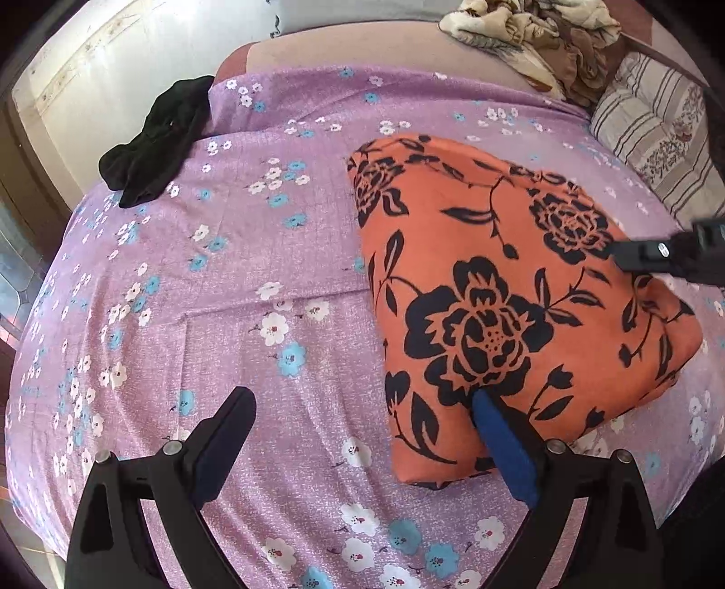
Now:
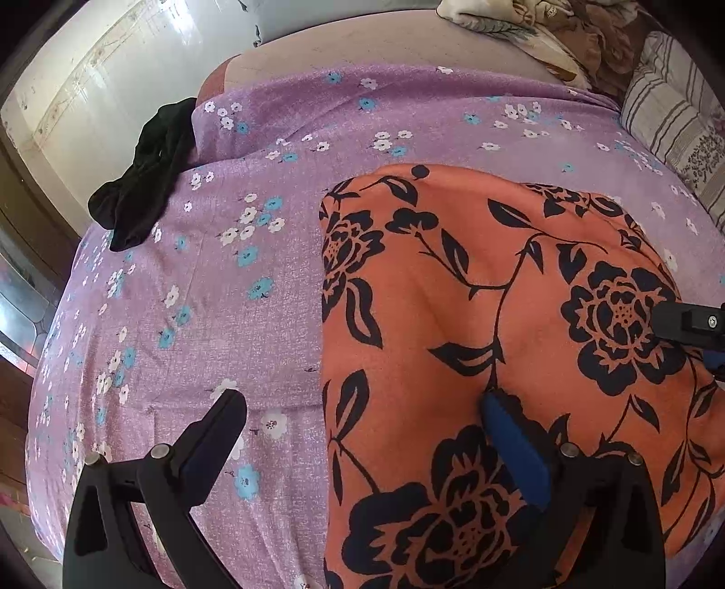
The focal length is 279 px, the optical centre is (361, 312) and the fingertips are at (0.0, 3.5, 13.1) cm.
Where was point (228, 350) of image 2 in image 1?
[268, 262]
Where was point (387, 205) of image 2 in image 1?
[403, 153]
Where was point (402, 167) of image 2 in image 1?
[411, 134]
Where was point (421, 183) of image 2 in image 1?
[426, 145]
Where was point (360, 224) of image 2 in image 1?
[386, 163]
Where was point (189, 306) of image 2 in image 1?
[222, 237]
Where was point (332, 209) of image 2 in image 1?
[360, 159]
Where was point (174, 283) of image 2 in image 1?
[202, 223]
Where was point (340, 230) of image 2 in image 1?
[370, 170]
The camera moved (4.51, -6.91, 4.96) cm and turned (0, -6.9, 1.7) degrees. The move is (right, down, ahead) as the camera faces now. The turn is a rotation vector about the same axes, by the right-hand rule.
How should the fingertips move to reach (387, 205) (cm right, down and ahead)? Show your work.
Same point in image 1: (403, 153)
Lens distortion: too large to triangulate
Estimated depth ≈ 14.5 cm
Right of the camera ≈ 1.4 cm
Down from the camera ≈ -5.8 cm
From the fingertips = (right, down, depth) − fingertips = (1.4, -5.8, 14.5) − (0.0, 3.5, 13.1) = (1.4, -9.3, 1.4) cm
Would closing now pinch that exact spot? no
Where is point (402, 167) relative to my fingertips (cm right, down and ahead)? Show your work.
Same point in image 1: (411, 134)
Lens distortion: too large to triangulate
Estimated depth ≈ 16.8 cm
Right of the camera ≈ 2.8 cm
Down from the camera ≈ -9.7 cm
From the fingertips = (right, down, depth) − fingertips = (2.8, -9.7, 16.8) − (0.0, 3.5, 13.1) = (2.8, -13.2, 3.7) cm
Would closing now pinch that exact spot? no
